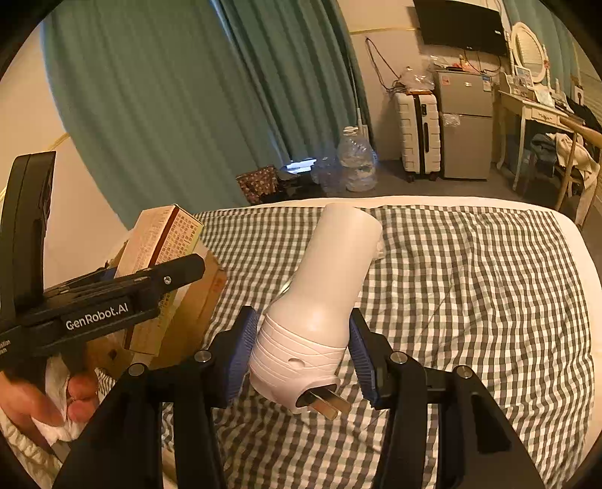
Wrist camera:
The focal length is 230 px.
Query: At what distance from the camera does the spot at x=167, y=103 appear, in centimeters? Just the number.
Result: 93.0
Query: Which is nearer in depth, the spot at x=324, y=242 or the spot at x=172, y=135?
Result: spot at x=324, y=242
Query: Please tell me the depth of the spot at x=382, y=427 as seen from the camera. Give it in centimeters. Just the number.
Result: 20.1
